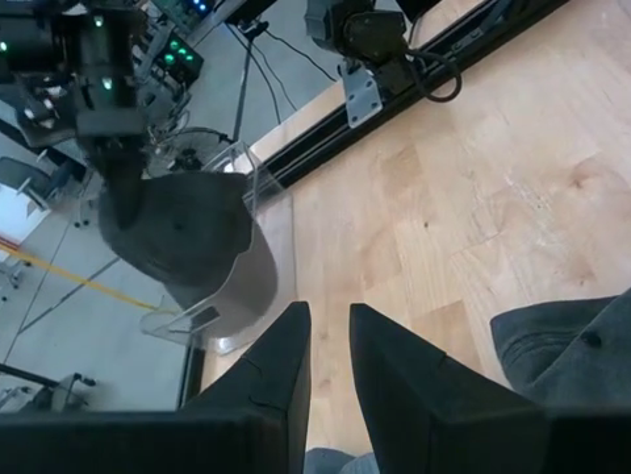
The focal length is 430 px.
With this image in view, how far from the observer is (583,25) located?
441 mm

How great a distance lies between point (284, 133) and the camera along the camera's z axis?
743mm

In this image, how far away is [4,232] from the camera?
5.179 meters

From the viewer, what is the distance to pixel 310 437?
39.6 centimetres

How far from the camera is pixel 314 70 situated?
2.947 meters

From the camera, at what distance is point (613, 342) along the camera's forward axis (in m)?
0.241

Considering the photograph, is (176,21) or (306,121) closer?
(306,121)

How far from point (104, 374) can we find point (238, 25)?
100.92 inches

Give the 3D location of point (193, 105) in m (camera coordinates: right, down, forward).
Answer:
(-1.317, -1.409, 4.502)

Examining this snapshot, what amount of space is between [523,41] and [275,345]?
0.524 m

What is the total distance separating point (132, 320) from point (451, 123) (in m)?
2.896

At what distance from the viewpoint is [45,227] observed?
5.475 m

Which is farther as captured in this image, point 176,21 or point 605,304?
point 176,21

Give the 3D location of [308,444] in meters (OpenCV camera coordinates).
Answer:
(-0.007, 0.194, 0.395)

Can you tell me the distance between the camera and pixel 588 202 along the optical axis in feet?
1.135

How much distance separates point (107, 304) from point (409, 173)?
3.432 m

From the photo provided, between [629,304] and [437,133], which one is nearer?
[629,304]
